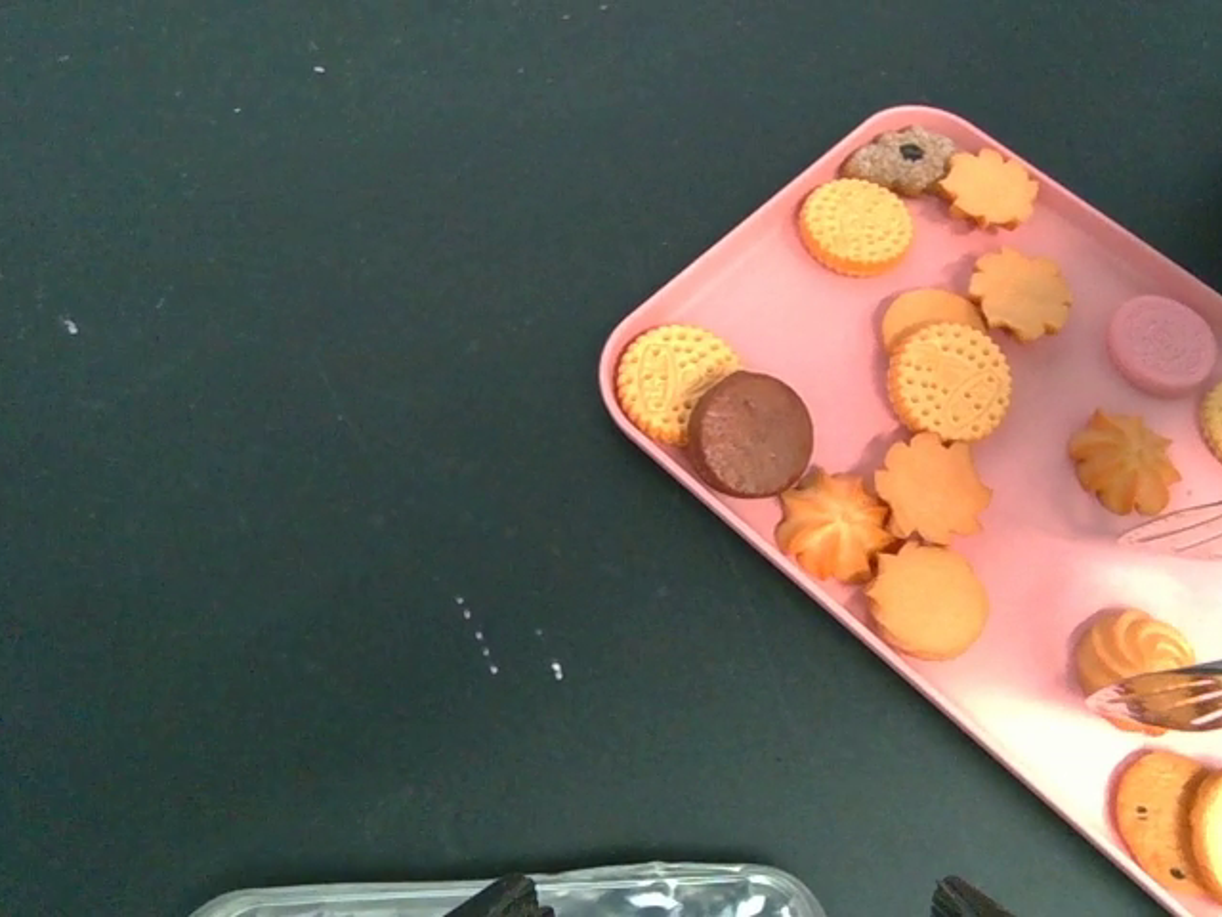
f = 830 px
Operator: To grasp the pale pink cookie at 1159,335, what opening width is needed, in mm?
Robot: I'd estimate 45 mm.
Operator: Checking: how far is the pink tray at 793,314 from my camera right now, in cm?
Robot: About 33.5 cm from the camera.
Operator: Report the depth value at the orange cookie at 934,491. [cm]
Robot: It's roughly 29.4 cm from the lens.
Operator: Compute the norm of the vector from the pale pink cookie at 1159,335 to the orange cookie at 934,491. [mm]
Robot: About 132 mm.
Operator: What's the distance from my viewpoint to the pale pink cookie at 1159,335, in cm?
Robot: Depth: 34.2 cm.
